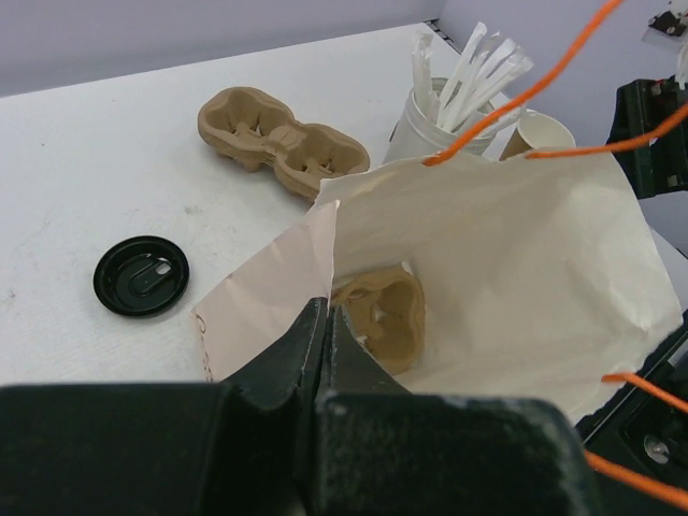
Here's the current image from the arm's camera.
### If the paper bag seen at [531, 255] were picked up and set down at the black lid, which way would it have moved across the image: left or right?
left

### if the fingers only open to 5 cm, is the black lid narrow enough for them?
No.

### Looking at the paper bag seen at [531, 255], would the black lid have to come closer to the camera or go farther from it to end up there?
closer

